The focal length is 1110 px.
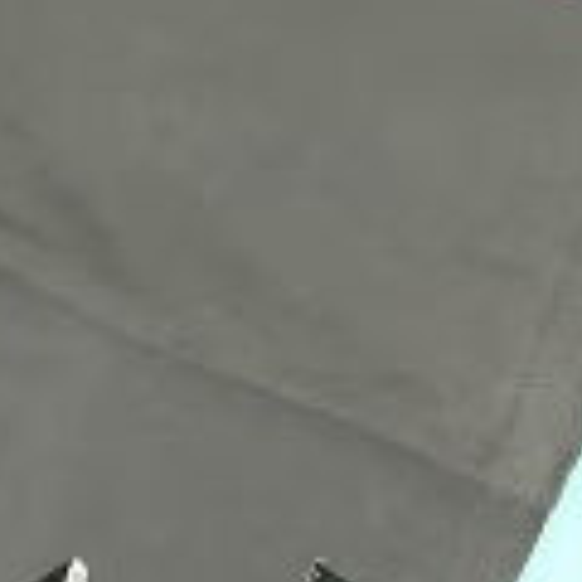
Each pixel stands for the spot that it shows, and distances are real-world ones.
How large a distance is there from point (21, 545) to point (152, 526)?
4.6cm

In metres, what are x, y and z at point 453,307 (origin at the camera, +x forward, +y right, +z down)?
(0.358, 0.050, 0.006)

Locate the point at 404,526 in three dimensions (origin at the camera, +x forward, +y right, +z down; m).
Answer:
(0.359, 0.037, 0.075)

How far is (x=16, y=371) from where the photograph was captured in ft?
1.20

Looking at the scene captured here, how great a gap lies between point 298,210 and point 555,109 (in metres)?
0.08

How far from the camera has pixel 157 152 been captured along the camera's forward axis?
362 millimetres

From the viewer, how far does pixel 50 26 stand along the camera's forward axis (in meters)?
0.36

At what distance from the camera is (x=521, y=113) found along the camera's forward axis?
35.8cm

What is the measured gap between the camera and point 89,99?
14.29 inches

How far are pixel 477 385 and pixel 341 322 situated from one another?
4.6 cm

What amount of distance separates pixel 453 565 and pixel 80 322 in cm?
14.4

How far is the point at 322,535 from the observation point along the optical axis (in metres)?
0.36

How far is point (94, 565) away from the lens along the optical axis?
364 mm

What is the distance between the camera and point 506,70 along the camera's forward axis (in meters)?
0.36

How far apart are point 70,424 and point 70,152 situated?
0.293 ft

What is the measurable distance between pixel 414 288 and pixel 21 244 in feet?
0.42

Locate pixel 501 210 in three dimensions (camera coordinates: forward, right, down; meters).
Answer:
(0.358, 0.063, -0.024)

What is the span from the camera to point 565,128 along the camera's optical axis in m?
0.36
